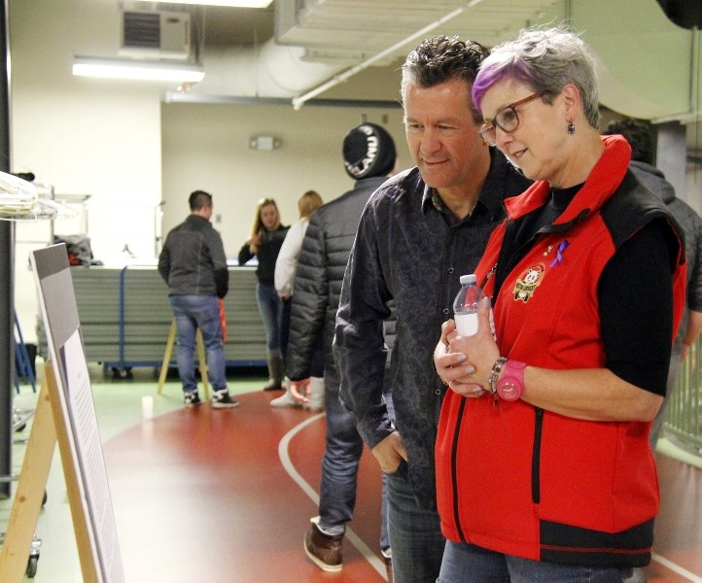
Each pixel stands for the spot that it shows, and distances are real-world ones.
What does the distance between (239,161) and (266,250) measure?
21.0 ft

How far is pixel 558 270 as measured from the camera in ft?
4.78

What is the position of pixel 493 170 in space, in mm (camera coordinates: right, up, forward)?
(307, 261, 1989)

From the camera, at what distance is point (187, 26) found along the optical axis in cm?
1084

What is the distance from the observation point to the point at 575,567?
1.45 meters

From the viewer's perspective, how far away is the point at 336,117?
14.7 metres

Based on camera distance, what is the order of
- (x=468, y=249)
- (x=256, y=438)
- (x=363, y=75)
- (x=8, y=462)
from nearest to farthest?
(x=468, y=249) → (x=8, y=462) → (x=256, y=438) → (x=363, y=75)

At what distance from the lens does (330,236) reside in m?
4.06

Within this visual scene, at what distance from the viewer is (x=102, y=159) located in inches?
501

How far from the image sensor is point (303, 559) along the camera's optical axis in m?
4.14

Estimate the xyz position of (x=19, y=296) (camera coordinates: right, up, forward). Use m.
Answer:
(-4.23, -0.07, 11.80)

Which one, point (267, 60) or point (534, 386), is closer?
point (534, 386)

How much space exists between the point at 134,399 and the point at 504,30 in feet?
15.0

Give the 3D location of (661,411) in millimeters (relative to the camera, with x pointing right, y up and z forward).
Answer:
(1259, -487, 3740)

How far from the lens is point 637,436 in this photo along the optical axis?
4.84 ft

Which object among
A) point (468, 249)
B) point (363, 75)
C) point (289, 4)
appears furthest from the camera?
point (363, 75)

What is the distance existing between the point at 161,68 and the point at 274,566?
7.48 m

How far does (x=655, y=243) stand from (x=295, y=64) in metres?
10.4

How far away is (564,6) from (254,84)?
654 centimetres

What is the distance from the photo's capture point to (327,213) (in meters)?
4.10

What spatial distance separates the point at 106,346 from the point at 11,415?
4127mm

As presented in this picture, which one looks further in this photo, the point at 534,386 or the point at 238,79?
the point at 238,79

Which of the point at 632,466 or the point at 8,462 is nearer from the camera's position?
the point at 632,466
